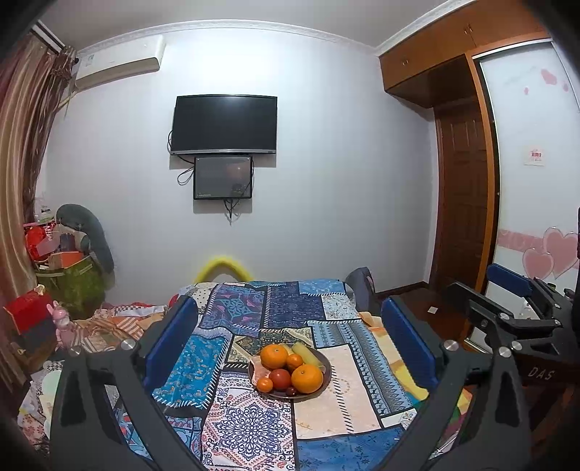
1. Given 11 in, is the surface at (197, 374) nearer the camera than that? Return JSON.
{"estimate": false}
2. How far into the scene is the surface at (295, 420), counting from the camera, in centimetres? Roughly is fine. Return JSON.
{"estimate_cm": 31}
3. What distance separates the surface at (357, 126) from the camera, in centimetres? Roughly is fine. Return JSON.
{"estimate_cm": 164}
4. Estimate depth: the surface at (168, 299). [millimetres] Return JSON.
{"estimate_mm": 1437}
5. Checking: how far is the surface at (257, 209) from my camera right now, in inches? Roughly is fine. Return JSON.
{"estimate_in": 60}
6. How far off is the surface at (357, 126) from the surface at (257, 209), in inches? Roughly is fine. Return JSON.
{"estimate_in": 42}
